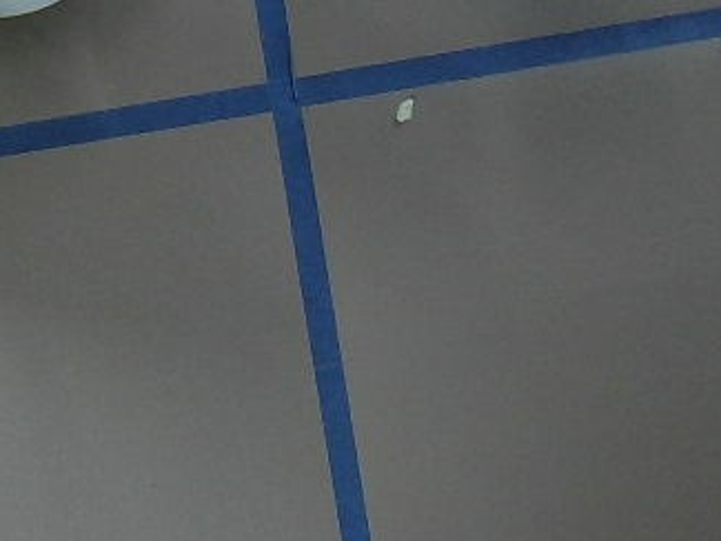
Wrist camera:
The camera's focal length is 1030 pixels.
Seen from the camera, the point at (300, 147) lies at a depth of 35cm.
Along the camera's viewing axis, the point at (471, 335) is 36cm out.
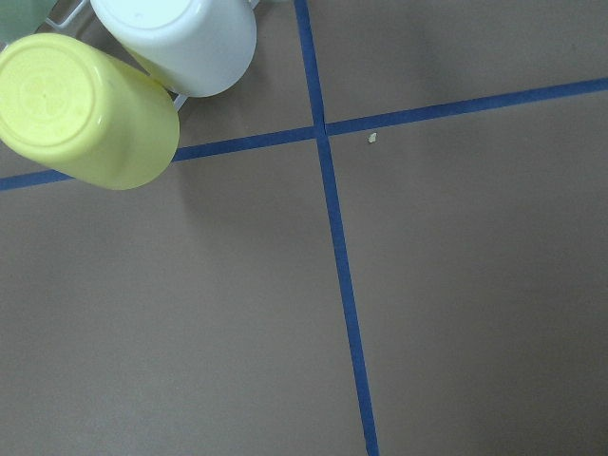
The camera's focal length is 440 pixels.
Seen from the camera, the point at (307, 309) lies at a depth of 36cm.
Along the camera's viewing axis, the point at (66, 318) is 36cm out.
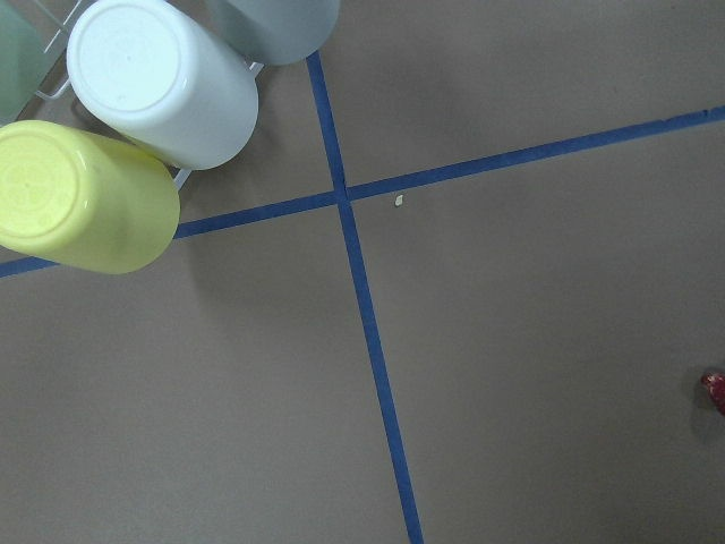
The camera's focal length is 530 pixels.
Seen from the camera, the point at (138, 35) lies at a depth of 22cm.
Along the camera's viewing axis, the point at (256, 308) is 38cm out.
